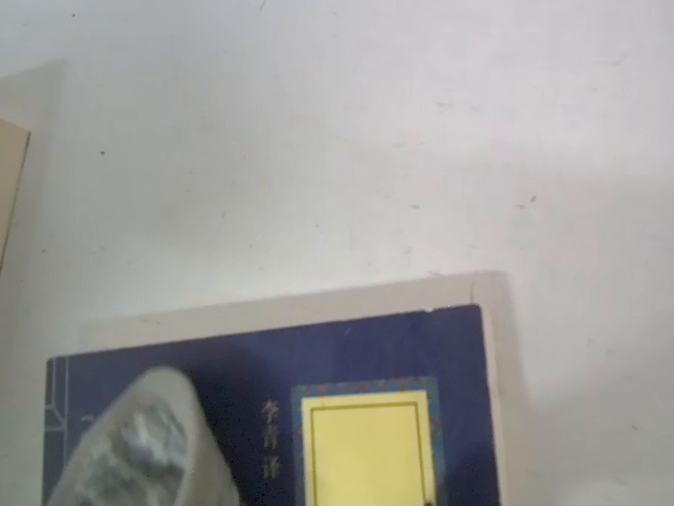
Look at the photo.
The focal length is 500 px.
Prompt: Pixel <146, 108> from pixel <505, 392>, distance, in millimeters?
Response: 135 millimeters

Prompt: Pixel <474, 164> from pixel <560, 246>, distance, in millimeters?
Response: 27 millimeters

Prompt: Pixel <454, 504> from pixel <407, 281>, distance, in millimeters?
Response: 46 millimeters

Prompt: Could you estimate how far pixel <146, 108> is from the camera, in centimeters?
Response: 16.8 centimeters

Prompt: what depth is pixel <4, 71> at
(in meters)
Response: 0.209 meters

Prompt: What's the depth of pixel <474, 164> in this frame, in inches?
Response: 4.4 inches

